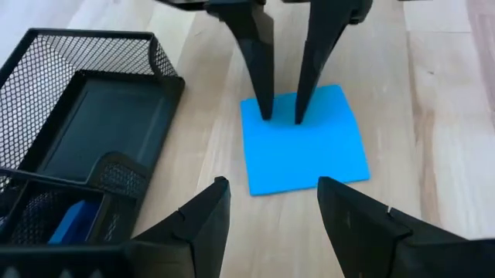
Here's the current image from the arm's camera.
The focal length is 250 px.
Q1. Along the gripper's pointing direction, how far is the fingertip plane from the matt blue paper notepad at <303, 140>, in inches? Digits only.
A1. 2.6

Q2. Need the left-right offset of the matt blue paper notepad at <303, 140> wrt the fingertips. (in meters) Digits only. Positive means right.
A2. 0.027

